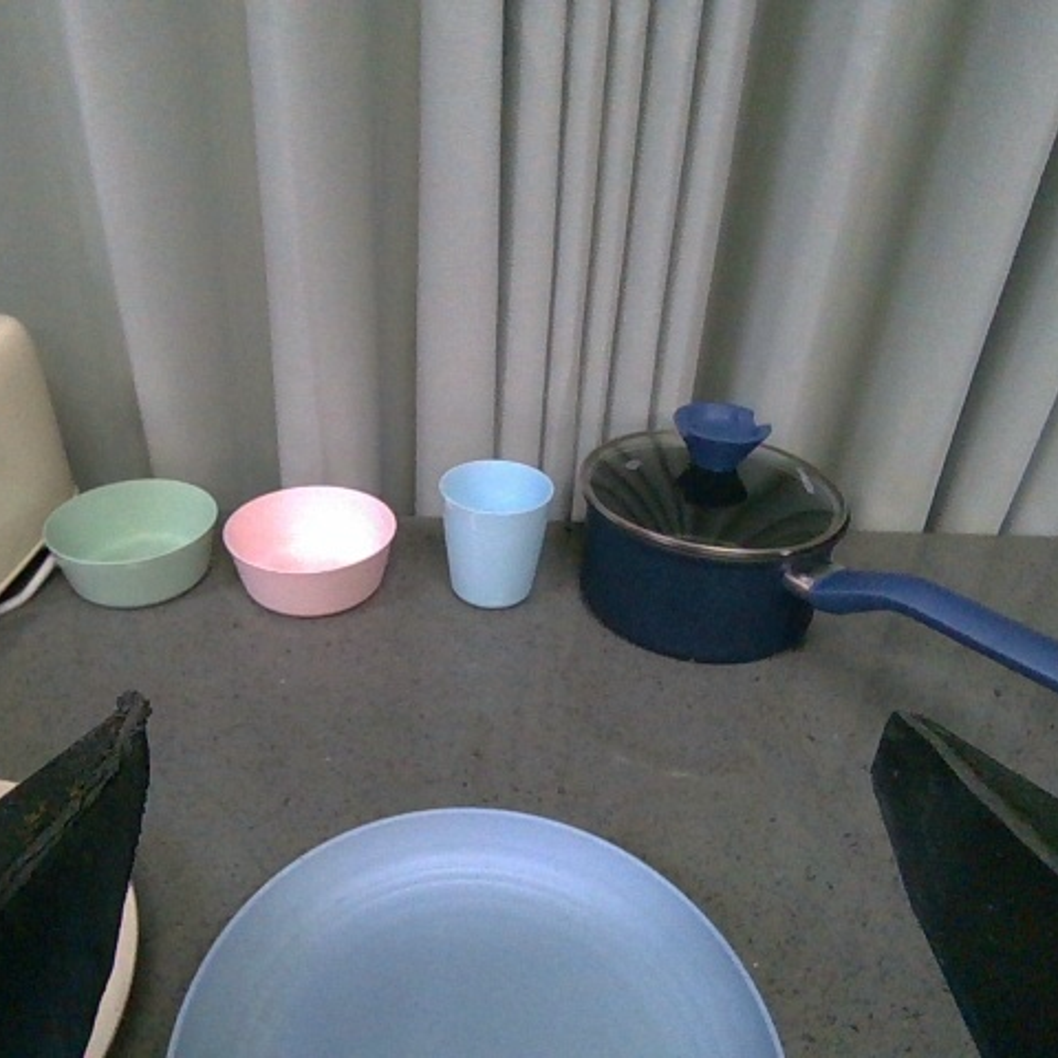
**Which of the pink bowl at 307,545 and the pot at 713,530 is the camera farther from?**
the pink bowl

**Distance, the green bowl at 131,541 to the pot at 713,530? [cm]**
41.3 centimeters

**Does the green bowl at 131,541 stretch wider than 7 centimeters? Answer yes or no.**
yes

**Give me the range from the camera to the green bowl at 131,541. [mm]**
653 millimeters

